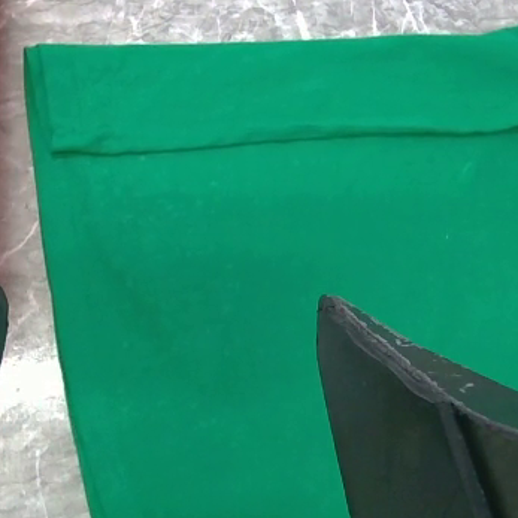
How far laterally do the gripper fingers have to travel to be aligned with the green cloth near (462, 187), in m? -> right by 0.203
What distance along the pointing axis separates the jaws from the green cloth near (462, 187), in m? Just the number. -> 0.214
